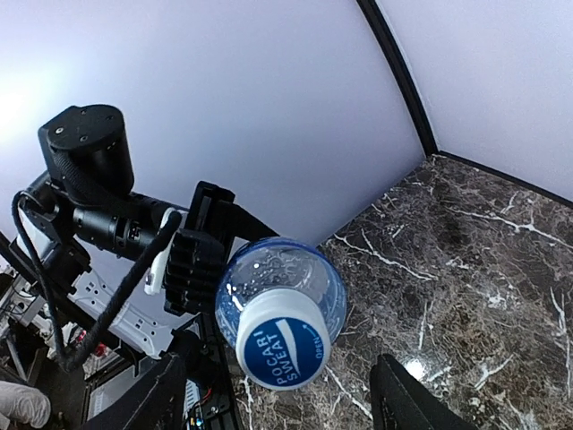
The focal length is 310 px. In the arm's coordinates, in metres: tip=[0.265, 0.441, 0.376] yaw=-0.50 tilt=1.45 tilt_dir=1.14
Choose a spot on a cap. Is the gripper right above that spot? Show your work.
Cap: at (285, 346)
Going straight down, the gripper lands at: (279, 371)
Gap right in the image ≈ 0.008 m
Gap up in the image ≈ 0.003 m
Image right, in the arm's axes = (cos(yaw), sin(yaw)) = (cos(-0.50), sin(-0.50)) = (0.878, -0.479)
Image up, in the arm's axes = (-sin(yaw), cos(yaw)) = (0.479, 0.878)
Move = gap right * image right + gap up * image up = 0.008 * (0.878, -0.479) + 0.003 * (0.479, 0.878) = (0.008, -0.001) m
New position = tip + move = (0.265, 0.441) + (0.008, -0.001) = (0.273, 0.440) m
Length of the move = sqrt(0.008^2 + (-0.001)^2) = 0.008 m
Lined up (within 0.02 m)? 0.008 < 0.02, so yes
